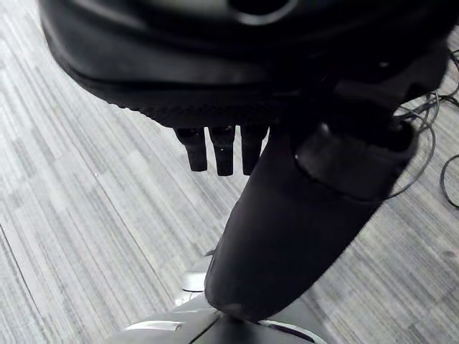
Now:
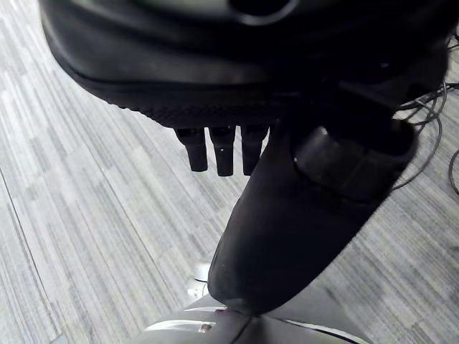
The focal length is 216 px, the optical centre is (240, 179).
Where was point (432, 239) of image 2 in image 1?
[426, 245]
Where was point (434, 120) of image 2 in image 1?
[428, 130]
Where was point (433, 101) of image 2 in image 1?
[426, 111]
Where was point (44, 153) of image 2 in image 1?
[29, 156]
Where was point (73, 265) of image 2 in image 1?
[66, 277]
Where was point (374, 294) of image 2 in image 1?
[373, 299]
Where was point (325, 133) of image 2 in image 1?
on the gripper
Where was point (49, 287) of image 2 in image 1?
[41, 301]
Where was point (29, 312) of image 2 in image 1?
[19, 328]
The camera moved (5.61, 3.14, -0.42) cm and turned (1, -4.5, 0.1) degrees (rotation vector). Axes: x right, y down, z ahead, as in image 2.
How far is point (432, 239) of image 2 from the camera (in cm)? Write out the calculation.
Match in image 1: (426, 245)
Lens distortion: small
Without the rotation = (426, 245) rotated by (-1, 4.5, -0.1) degrees = (459, 254)
Shift in x = 459 − 432 = 27 px
Pixels from centre = 459 − 240 = 219 px
Depth = (focal length × move right − pixels from centre × move ahead) ÷ shift = (216 × 5.61 − 219 × (-0.42)) ÷ 27 = (1211.76 − (-91.98)) ÷ 27 = 1303.74 ÷ 27 = 48.3 cm
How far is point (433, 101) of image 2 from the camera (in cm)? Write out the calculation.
Match in image 1: (426, 111)
Lens distortion: small
Without the rotation = (426, 111) rotated by (-1, 4.5, -0.1) degrees = (456, 110)
Shift in x = 456 − 433 = 23 px
Pixels from centre = 456 − 240 = 216 px
Depth = (focal length × move right − pixels from centre × move ahead) ÷ shift = (216 × 5.61 − 216 × (-0.42)) ÷ 23 = (1211.76 − (-90.72)) ÷ 23 = 1302.48 ÷ 23 = 56.6 cm
